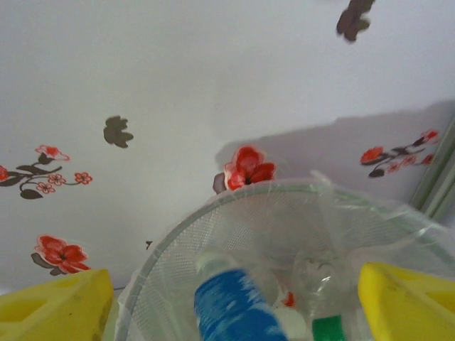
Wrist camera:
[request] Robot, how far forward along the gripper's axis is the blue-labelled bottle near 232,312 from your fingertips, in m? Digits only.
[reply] 0.079
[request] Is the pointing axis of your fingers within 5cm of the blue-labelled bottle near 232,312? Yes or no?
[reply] No
